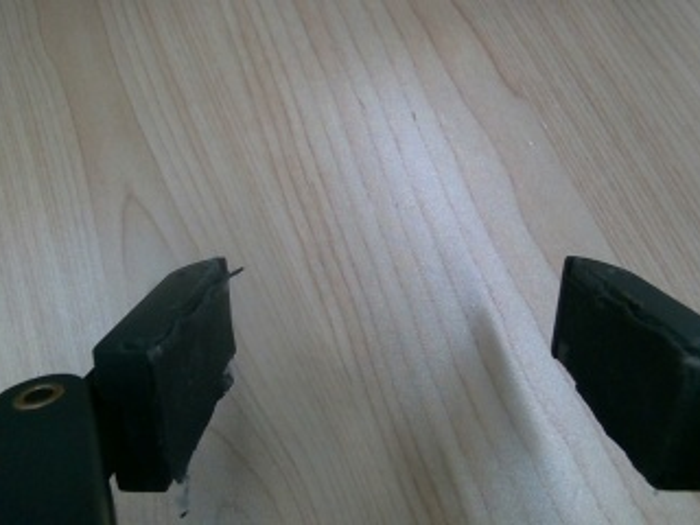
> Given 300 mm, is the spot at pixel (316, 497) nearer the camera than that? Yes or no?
yes
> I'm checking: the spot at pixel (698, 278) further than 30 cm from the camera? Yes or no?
no
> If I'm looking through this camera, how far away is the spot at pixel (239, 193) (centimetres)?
15.1 cm.
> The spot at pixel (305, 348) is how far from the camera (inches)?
Maybe 5.5 in.
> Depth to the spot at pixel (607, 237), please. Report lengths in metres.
Somewhere near 0.142 m.
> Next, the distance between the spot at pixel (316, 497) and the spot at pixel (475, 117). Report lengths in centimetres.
Somewhere around 12.4 cm.
